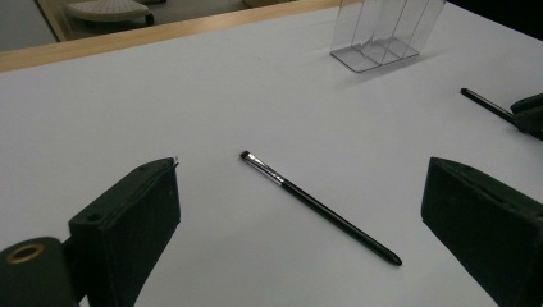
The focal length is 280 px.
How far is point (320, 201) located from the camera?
222mm

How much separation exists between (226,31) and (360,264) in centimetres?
35.9

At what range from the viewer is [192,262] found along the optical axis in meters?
0.18

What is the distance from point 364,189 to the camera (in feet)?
0.76

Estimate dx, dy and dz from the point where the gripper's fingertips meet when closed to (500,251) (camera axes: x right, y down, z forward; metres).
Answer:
(0.044, 0.016, -0.048)

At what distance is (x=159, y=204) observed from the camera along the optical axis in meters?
0.08

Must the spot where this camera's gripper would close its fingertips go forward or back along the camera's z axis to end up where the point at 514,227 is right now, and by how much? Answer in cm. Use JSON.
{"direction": "back", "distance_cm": 5.2}

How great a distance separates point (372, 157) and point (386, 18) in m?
0.17

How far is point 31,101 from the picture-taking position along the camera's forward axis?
28.0 centimetres

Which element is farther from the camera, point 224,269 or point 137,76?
point 137,76

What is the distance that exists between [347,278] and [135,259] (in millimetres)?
153

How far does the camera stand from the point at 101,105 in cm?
28.2

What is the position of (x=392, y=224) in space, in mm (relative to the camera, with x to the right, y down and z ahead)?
(92, 54, 212)

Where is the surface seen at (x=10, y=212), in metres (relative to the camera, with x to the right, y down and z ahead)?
(-0.188, 0.043, 0.199)

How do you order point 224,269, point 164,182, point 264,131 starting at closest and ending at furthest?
point 164,182 → point 224,269 → point 264,131

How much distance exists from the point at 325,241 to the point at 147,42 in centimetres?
37.1

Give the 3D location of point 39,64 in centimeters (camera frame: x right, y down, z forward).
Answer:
(-29.7, -11.4, 35.1)

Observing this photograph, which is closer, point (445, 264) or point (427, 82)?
point (445, 264)

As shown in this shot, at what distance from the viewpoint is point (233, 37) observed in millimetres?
394

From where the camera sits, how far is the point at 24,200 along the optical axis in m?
0.21

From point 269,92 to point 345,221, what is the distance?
171 millimetres

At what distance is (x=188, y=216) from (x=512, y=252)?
0.19 metres

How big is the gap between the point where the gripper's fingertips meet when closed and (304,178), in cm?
12.5

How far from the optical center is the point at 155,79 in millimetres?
317

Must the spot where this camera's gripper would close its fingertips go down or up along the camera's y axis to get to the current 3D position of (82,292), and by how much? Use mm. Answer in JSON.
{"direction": "down", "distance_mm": 23}

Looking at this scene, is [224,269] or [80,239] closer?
[80,239]

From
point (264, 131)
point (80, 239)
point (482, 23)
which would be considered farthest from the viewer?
point (482, 23)
